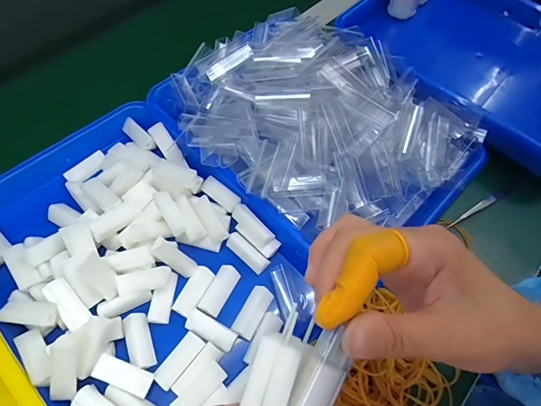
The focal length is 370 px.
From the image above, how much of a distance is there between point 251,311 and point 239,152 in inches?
6.13

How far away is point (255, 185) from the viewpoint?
0.365 m

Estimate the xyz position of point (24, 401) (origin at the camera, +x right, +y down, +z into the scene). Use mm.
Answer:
(-179, 144, 263)

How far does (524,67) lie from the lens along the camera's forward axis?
23.38 inches

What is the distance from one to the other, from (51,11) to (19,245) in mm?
1408

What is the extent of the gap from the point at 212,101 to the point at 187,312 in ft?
0.773

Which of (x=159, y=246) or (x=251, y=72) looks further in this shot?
(x=251, y=72)

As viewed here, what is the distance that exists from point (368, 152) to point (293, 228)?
104 millimetres

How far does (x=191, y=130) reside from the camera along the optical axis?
38.2 centimetres

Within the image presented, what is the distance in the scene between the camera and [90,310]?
31.2 centimetres

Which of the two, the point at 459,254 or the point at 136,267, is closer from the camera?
the point at 459,254

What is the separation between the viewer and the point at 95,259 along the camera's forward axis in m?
0.309

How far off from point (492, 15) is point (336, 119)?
0.401 m

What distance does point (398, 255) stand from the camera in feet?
0.588

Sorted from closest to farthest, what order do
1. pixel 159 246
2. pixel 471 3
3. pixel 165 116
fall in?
pixel 159 246, pixel 165 116, pixel 471 3

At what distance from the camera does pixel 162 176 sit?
0.368 m

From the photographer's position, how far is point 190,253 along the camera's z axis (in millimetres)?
355

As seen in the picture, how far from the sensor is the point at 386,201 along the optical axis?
14.74 inches

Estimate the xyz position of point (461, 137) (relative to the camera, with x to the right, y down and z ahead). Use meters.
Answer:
(0.220, -0.076, 0.425)

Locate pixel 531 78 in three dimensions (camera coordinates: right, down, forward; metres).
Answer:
(0.418, -0.200, 0.593)

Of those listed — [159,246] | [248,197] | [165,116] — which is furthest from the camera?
[165,116]

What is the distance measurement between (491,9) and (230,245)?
0.538 m

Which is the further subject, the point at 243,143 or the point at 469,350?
the point at 243,143
